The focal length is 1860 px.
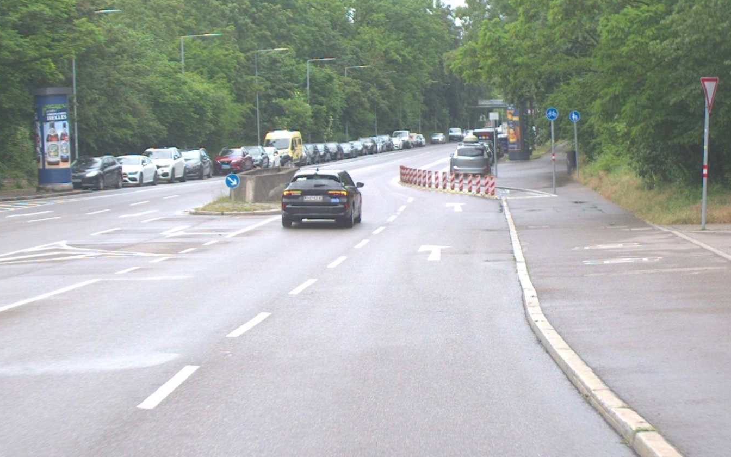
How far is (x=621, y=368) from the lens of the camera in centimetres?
1517

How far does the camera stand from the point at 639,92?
47886 millimetres

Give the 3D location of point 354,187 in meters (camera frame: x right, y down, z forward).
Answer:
(-0.25, -0.98, 44.96)

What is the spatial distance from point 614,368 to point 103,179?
215ft

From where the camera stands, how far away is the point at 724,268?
90.7 feet

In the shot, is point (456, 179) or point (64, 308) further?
point (456, 179)

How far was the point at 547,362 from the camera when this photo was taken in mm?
16873

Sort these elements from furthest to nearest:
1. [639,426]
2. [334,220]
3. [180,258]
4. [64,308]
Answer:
[334,220], [180,258], [64,308], [639,426]

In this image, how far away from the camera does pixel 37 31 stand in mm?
75475

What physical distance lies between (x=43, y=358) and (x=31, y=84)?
59.7m

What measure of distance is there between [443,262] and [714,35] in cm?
1372

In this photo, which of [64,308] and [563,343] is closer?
[563,343]

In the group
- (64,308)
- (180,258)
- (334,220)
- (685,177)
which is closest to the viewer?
(64,308)

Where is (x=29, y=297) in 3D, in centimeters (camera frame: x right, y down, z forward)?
(-431, 88, 2390)

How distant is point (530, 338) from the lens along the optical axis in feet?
63.3

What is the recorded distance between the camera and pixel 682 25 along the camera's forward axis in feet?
152

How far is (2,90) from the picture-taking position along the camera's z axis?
74.5m

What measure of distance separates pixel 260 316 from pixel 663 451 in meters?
11.3

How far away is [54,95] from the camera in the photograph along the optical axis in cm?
7492

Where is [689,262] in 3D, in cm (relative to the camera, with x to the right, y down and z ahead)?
(502, 53, 2892)

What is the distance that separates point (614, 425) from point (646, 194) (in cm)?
4122

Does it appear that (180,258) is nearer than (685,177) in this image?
Yes

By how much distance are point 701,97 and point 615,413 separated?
3256cm
